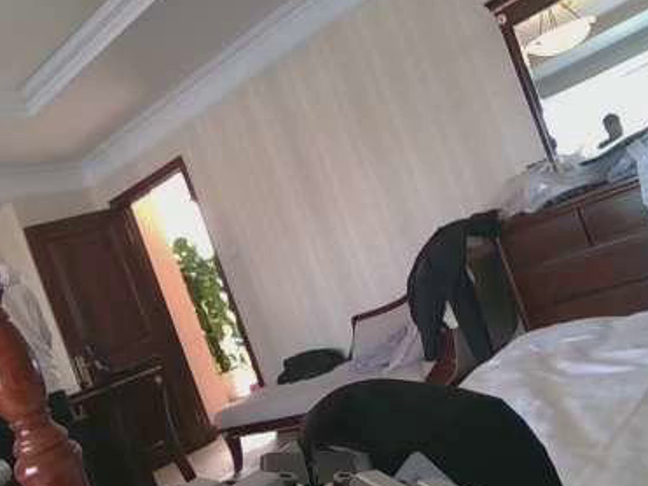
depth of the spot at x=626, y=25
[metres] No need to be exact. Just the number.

3.2

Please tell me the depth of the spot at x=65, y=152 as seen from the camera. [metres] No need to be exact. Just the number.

5.1

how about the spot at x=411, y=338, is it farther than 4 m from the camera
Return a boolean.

False

